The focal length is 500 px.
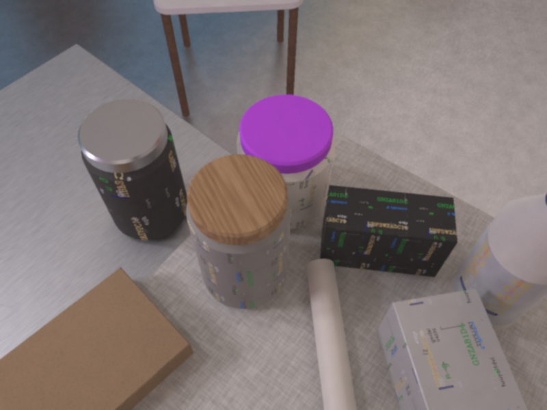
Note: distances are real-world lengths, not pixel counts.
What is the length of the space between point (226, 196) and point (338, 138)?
23.5 cm

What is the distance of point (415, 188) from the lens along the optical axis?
51.4 centimetres

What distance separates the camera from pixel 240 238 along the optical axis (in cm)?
33.6

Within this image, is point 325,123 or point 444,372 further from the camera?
point 325,123

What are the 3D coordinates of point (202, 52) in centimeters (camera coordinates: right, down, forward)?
(-28.7, -61.2, 200.6)

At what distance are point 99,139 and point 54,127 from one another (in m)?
0.20

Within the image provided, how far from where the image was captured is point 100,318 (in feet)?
1.35

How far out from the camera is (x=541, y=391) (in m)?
0.41

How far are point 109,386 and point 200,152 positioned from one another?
255 mm

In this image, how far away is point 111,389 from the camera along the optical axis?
1.247 feet

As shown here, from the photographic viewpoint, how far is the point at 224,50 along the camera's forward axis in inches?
79.26

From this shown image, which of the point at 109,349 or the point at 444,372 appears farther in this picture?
the point at 109,349

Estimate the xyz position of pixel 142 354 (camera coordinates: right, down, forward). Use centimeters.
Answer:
(-10.4, 11.9, 39.5)

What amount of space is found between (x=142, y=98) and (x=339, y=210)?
0.966ft

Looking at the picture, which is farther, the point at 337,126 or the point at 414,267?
the point at 337,126

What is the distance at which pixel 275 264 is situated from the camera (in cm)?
38.9

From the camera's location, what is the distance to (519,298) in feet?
1.22

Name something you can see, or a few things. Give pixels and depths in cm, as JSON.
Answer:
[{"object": "jar", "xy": [292, 149], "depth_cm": 40.8}, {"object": "box", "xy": [388, 230], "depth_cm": 40.8}]
